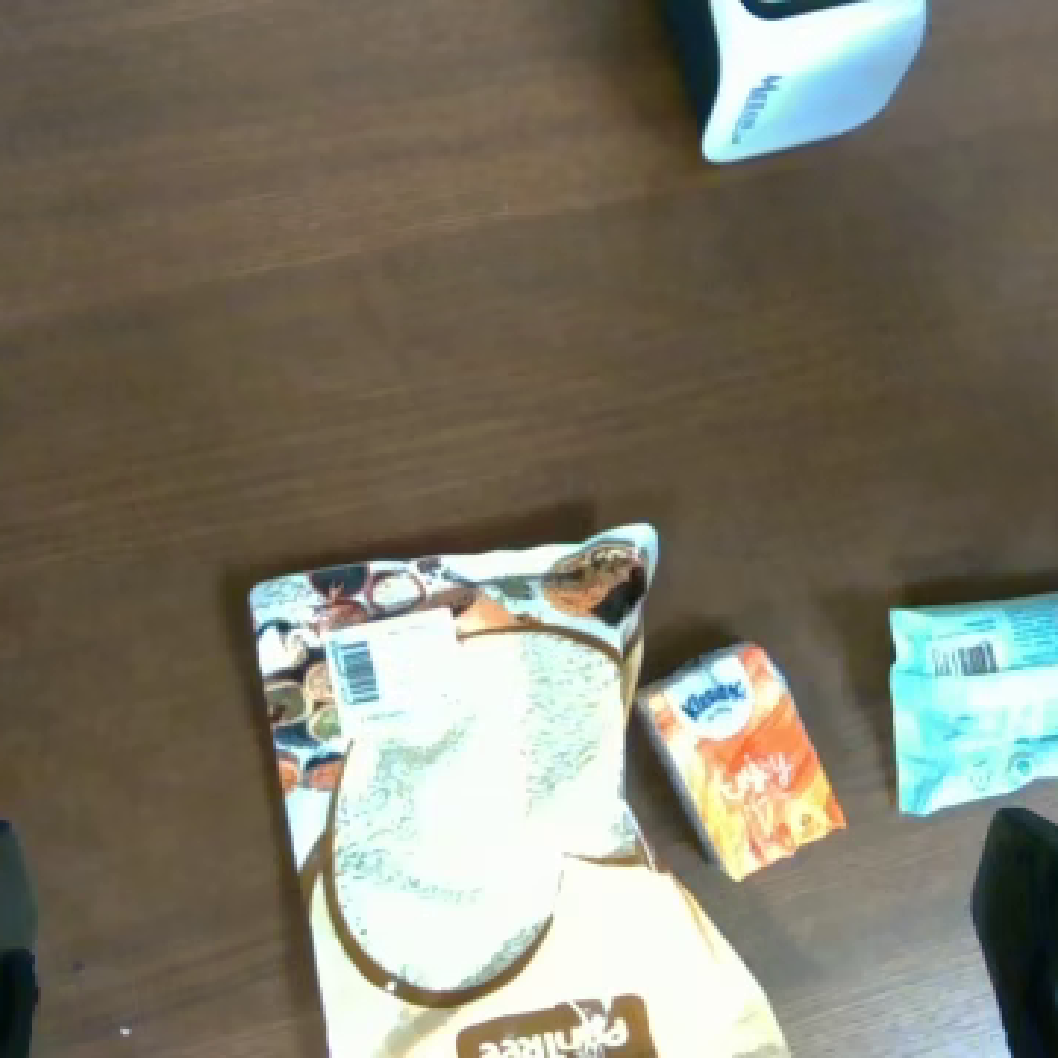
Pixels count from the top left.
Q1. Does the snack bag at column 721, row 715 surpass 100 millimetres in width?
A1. No.

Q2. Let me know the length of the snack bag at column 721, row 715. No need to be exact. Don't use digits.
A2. Seventy-six millimetres.

